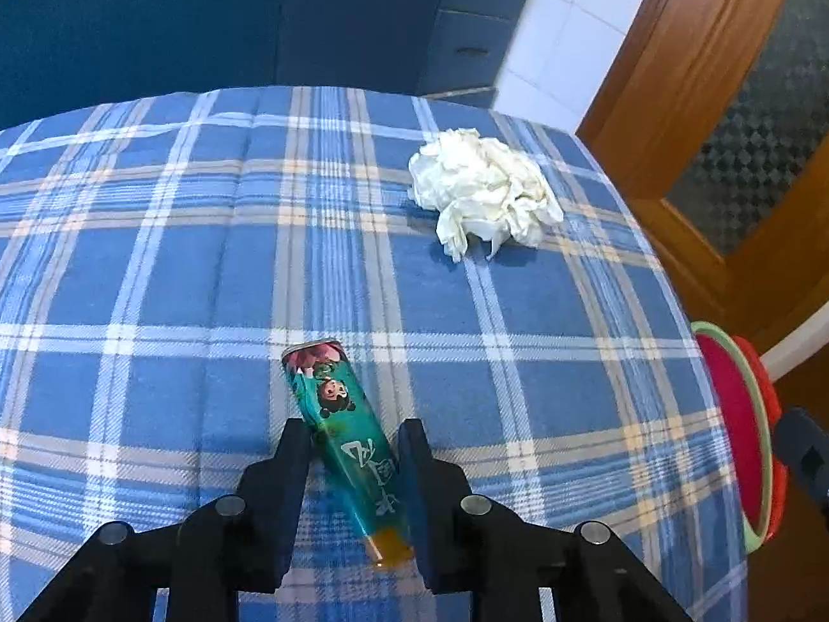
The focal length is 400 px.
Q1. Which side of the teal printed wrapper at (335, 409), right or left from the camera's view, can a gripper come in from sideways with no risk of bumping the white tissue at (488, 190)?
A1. Left.

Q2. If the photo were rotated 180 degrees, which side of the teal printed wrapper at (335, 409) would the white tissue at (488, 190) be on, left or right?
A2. Left.

